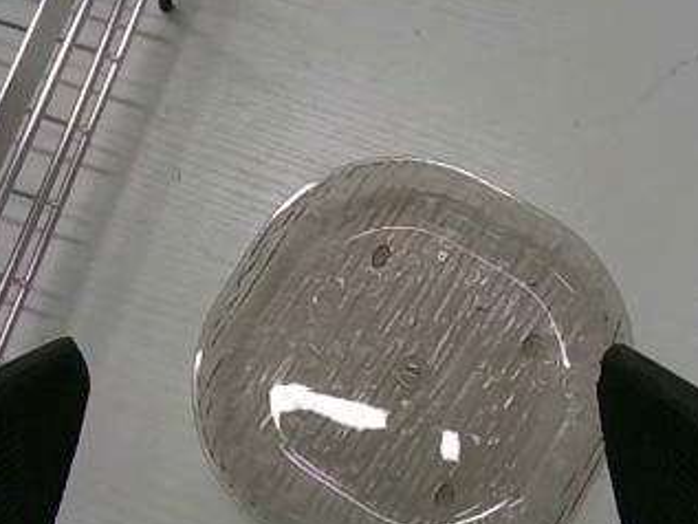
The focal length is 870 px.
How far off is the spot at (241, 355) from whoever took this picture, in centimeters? Roughly 32.5 cm.
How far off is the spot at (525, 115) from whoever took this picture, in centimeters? Roughly 33.9 cm.
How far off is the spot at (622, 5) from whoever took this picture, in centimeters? Roughly 34.6 cm.
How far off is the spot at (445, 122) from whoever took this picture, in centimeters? Roughly 34.1 cm.
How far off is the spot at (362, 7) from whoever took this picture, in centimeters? Roughly 35.3 cm.
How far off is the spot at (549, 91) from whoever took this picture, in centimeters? Roughly 34.1 cm.
